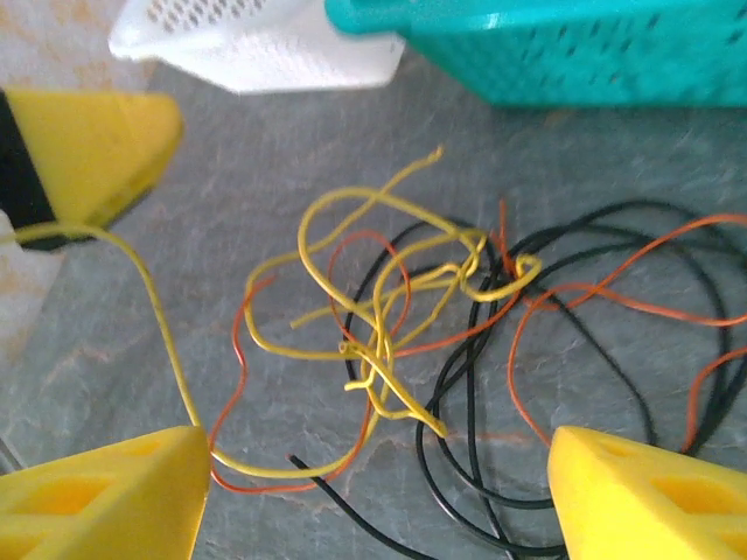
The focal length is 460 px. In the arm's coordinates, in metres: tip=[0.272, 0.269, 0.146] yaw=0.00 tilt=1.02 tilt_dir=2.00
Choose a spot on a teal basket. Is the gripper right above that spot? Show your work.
Teal basket: at (517, 51)
Spot straight below the gripper: (550, 467)
Offset right in the image ≈ 0.029 m (as if seen from straight overhead; perspective puts the point's pixel left of the landing spot)
Offset up in the image ≈ 0.159 m
Image right, in the arm's axes = (cos(yaw), sin(yaw)) = (cos(0.00), sin(0.00)) = (1.000, 0.000)
Image up, in the arm's axes = (-sin(yaw), cos(yaw)) = (0.000, 1.000)
Move = offset right * image right + offset up * image up = 0.029 * (1.000, 0.000) + 0.159 * (0.000, 1.000) = (0.029, 0.159) m
Target = tip + move = (0.272, 0.269) + (0.029, 0.159) = (0.301, 0.428) m
Length of the move = sqrt(0.029^2 + 0.159^2) = 0.162 m
Lined up (within 0.02 m)? 0.162 >= 0.02, so no
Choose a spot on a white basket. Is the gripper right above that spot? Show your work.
White basket: at (281, 53)
Spot straight below the gripper: (550, 467)
Offset right in the image ≈ -0.113 m
Offset up in the image ≈ 0.249 m
Image right, in the arm's axes = (cos(yaw), sin(yaw)) = (cos(0.00), sin(0.00)) = (1.000, 0.000)
Image up, in the arm's axes = (-sin(yaw), cos(yaw)) = (0.000, 1.000)
Move = offset right * image right + offset up * image up = -0.113 * (1.000, 0.000) + 0.249 * (0.000, 1.000) = (-0.113, 0.249) m
Target = tip + move = (0.272, 0.269) + (-0.113, 0.249) = (0.159, 0.518) m
Length of the move = sqrt((-0.113)^2 + 0.249^2) = 0.273 m
Lined up (within 0.02 m)? 0.273 >= 0.02, so no
